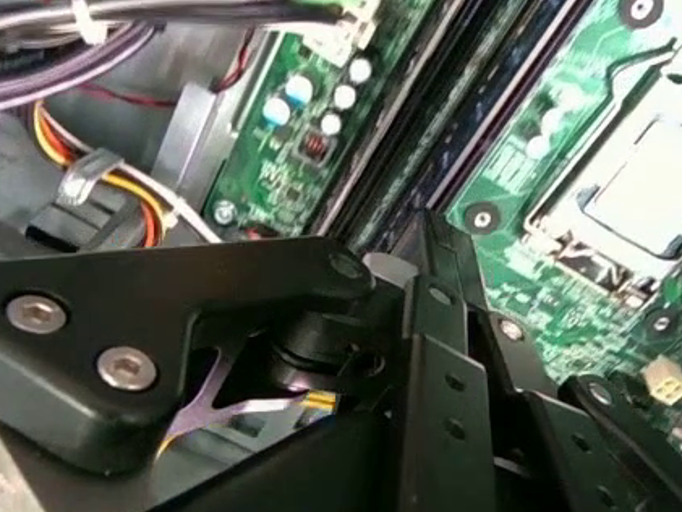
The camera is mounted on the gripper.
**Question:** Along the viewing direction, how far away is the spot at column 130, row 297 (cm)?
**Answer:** 8.7 cm

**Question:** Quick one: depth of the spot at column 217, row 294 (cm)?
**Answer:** 9.6 cm

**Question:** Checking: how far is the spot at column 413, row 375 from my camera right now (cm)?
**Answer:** 9.1 cm

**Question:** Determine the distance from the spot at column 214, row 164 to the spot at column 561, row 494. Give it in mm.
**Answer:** 166 mm

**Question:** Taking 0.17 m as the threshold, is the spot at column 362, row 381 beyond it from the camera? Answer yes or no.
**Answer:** no

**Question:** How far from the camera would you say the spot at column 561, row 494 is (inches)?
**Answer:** 3.2 in

